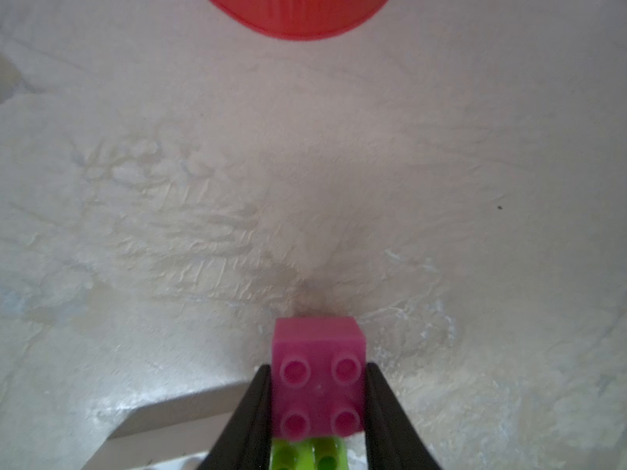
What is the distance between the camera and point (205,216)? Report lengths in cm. 11.3
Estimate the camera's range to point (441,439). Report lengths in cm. 12.7
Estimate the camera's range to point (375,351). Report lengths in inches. 4.8
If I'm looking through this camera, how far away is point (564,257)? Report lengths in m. 0.128
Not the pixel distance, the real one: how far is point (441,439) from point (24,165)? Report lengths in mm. 213
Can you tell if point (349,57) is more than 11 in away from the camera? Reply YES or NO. NO
